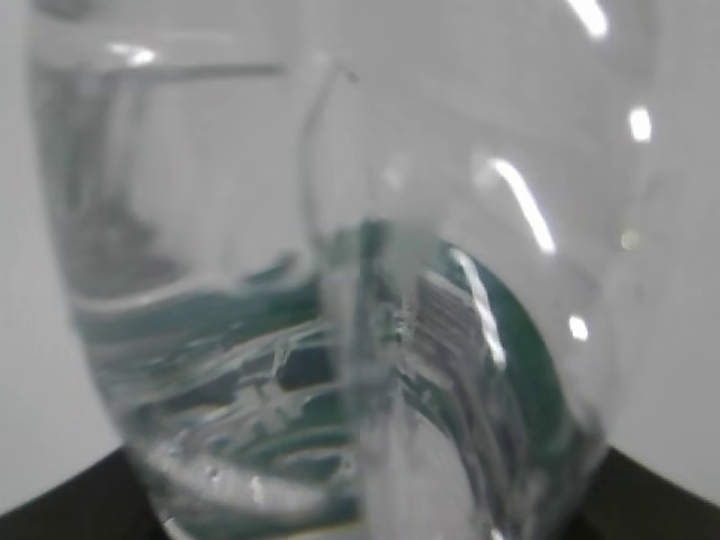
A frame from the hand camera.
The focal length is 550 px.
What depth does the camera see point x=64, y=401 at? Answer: 33.9 centimetres
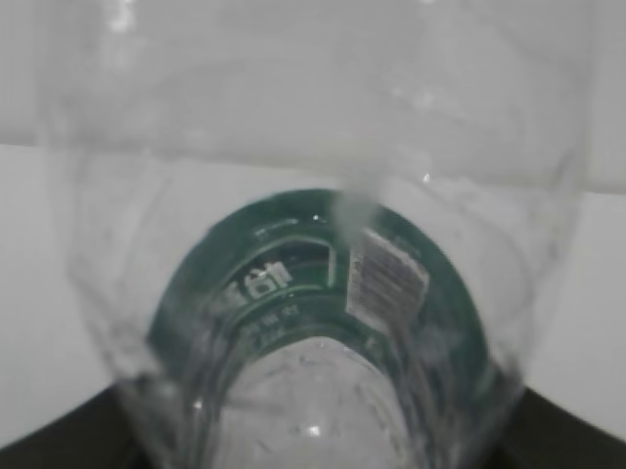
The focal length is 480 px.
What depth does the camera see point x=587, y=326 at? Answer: 27.2 centimetres
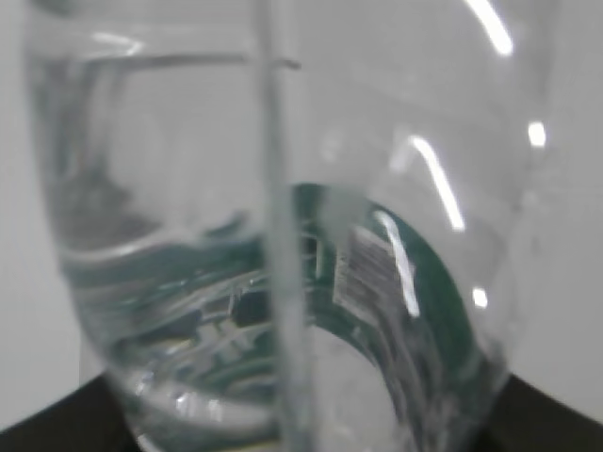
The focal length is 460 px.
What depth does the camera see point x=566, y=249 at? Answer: 29.0 centimetres
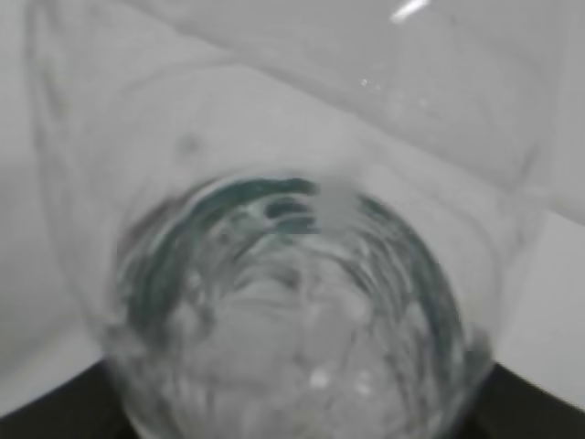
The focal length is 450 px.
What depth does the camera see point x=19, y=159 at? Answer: 30.0 centimetres
